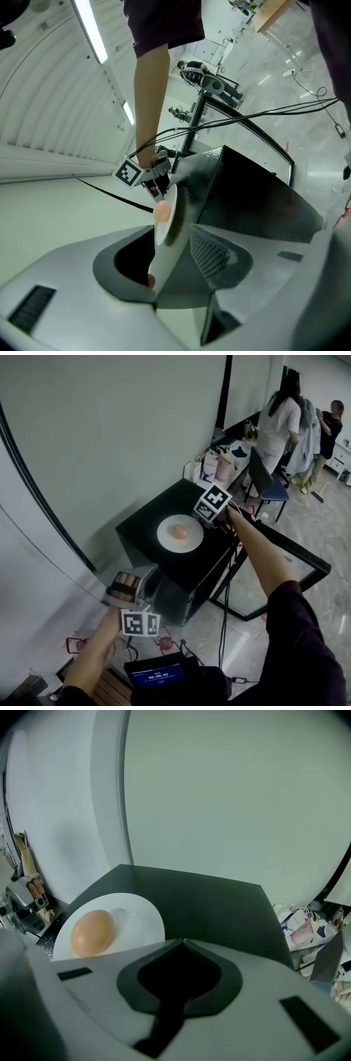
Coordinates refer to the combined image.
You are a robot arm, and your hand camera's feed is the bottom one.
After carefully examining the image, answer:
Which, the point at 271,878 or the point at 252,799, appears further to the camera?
the point at 271,878

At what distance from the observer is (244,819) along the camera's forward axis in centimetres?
30.4

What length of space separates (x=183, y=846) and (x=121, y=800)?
1.204ft

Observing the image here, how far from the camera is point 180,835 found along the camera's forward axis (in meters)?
0.41

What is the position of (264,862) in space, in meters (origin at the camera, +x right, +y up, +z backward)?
(0.392, 0.102, -0.363)

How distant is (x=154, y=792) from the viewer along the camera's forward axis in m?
0.34

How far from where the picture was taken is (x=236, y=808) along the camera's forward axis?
0.950 ft

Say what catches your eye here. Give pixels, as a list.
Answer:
- plate (134, 917)

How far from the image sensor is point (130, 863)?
55.2 centimetres

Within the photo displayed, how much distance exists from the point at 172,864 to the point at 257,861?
39.6 centimetres

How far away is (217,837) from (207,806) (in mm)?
130

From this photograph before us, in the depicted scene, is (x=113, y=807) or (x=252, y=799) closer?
(x=252, y=799)

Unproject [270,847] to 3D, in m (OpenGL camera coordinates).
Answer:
(0.396, 0.161, -0.320)

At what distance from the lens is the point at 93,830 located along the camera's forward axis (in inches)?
12.89

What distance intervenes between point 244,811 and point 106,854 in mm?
580

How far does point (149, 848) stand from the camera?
477 mm

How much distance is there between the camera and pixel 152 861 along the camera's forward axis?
51.4 centimetres

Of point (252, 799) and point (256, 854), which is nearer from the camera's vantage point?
point (252, 799)
